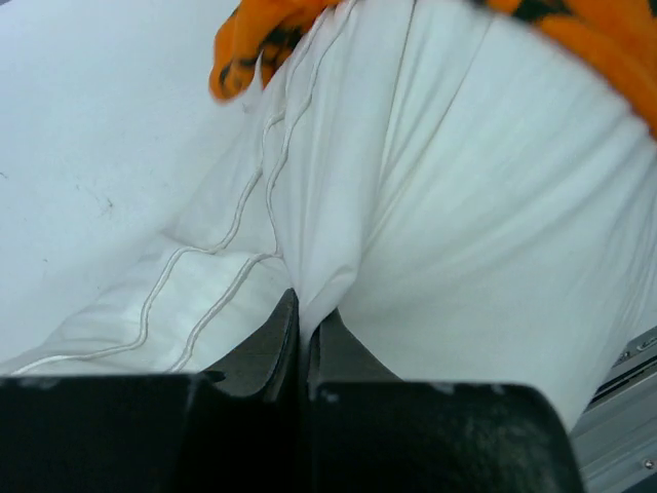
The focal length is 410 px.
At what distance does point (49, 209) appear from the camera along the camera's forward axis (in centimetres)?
45.5

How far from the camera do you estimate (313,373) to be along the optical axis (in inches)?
3.12

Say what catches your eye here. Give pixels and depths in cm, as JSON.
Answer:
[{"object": "pillow", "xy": [462, 205], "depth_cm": 16.6}]

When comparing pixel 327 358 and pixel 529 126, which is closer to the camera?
pixel 327 358

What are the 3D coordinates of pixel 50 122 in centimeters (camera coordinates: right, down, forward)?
(-32.0, -14.9, 46.3)

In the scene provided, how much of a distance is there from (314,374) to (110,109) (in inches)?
19.51

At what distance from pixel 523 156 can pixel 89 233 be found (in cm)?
45.0

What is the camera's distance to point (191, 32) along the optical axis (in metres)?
0.471

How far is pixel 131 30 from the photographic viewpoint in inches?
18.55

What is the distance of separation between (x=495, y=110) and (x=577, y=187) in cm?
5.1

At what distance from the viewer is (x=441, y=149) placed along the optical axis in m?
0.166

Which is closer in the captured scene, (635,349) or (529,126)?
(529,126)

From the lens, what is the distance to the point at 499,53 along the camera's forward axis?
17.0 centimetres

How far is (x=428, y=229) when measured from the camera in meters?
0.163

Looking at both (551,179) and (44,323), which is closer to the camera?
(551,179)

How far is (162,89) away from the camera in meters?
0.465

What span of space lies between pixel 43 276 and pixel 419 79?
0.466 meters

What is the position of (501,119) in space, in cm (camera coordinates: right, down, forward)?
(7.4, -5.6, 17.0)
